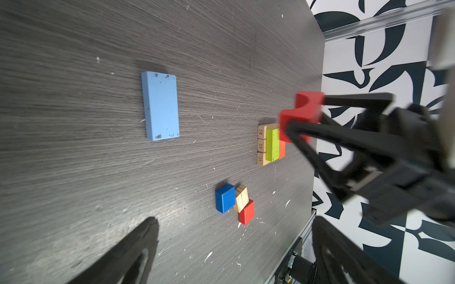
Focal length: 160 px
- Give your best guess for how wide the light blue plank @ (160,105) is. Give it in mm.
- about 31 millimeters
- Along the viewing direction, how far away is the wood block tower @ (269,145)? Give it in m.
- about 0.311 meters
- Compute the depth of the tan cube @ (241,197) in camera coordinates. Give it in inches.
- about 10.5 inches
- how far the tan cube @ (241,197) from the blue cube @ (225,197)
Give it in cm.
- about 4.2 centimeters
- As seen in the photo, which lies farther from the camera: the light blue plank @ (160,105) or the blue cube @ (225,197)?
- the blue cube
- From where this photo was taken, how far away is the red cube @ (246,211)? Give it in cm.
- about 28.1 centimeters
